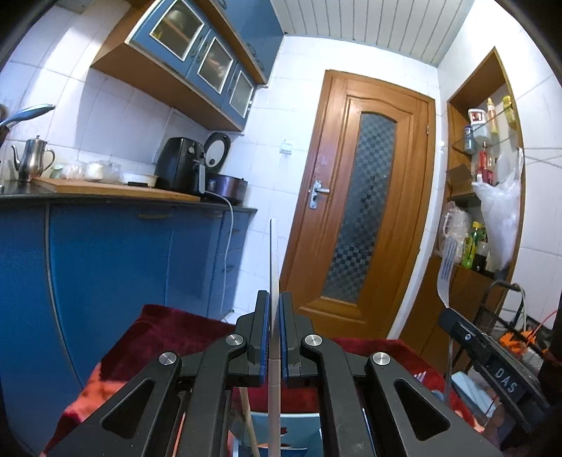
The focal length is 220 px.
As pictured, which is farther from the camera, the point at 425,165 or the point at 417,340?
the point at 425,165

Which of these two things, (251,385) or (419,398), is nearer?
(419,398)

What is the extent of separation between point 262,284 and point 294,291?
0.757ft

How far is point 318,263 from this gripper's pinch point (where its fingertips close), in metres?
1.267

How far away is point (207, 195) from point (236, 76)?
779mm

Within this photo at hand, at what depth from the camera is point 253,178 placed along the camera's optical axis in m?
1.433

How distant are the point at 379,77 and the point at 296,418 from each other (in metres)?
1.830

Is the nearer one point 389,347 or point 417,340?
point 389,347

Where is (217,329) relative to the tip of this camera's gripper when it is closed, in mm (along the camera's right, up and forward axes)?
(-108, -126, 231)

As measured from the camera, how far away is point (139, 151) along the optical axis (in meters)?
0.932

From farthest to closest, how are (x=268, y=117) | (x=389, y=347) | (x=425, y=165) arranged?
(x=268, y=117), (x=425, y=165), (x=389, y=347)

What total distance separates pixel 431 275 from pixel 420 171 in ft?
2.204

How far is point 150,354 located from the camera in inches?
9.55

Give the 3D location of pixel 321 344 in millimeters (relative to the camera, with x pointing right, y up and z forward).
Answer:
(17, -39, 74)

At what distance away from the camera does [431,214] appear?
1161 millimetres

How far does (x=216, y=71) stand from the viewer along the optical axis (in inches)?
34.57

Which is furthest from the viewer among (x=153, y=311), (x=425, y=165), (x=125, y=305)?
(x=425, y=165)

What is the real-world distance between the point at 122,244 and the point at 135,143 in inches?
28.28

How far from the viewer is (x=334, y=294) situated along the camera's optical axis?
1.371 metres

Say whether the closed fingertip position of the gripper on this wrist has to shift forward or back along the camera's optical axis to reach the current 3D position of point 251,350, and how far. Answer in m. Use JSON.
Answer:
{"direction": "back", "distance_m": 0.056}

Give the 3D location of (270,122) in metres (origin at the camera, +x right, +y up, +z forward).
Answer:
(-0.044, 0.830, 1.364)

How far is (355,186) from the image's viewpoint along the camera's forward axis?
4.161 ft

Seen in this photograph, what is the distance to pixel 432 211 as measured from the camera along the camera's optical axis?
1.157 m

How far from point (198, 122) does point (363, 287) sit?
1577 millimetres

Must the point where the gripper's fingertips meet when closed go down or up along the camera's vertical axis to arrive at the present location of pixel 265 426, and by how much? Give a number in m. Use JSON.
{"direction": "down", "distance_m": 0.098}

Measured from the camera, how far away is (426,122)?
3.566 feet

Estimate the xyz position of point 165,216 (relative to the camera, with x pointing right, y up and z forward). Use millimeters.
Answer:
(-370, 82, 657)
